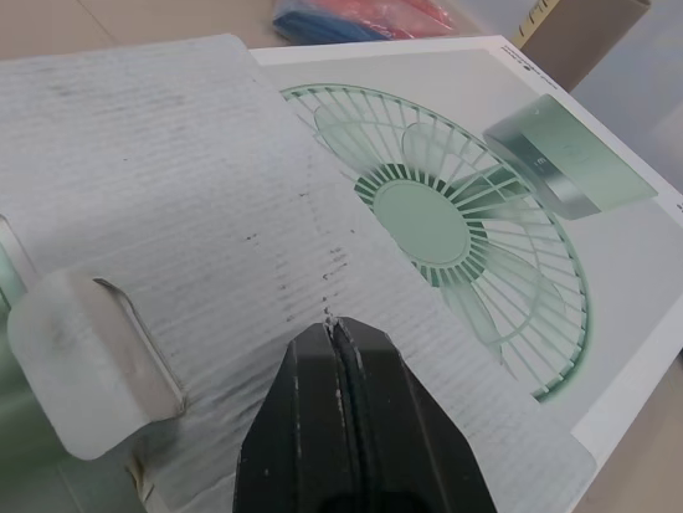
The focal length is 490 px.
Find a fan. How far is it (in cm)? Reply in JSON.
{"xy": [462, 215], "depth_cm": 14.4}
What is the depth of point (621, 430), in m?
0.122
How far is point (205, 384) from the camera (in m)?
0.089
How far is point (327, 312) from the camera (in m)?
0.108
